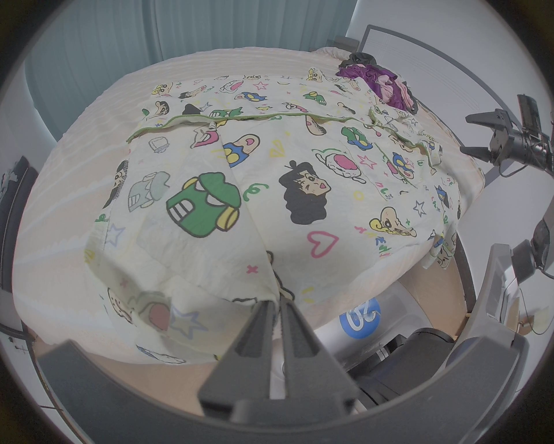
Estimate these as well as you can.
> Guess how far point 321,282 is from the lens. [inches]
About 3.8 inches
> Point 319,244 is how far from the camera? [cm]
About 10.7 centimeters
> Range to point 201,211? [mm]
About 97 millimeters
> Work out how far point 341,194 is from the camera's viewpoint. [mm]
About 130 millimeters
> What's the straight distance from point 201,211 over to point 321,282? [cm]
About 9.7 centimeters
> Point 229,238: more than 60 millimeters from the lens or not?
Yes
